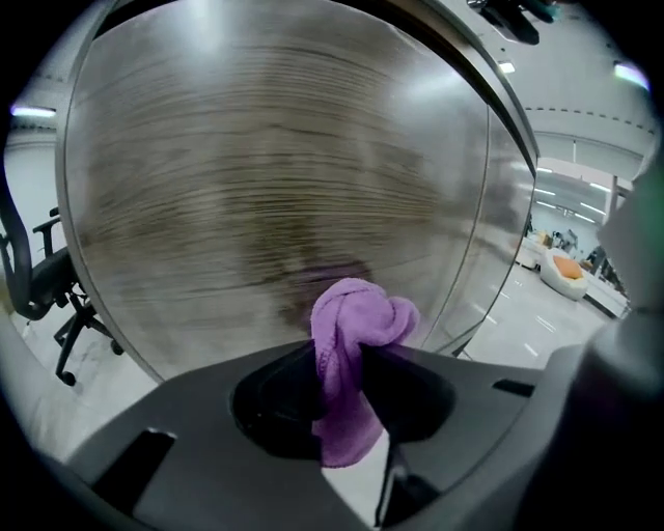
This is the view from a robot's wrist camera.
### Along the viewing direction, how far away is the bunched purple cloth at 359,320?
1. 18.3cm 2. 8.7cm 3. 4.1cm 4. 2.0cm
2

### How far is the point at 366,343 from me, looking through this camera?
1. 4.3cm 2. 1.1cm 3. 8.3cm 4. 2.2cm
3

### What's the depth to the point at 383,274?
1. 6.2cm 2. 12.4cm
2

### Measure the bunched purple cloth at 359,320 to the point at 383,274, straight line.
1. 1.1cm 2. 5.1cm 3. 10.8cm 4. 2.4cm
2

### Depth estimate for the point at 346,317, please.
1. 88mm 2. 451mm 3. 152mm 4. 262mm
1

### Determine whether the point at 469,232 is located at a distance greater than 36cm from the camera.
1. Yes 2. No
2

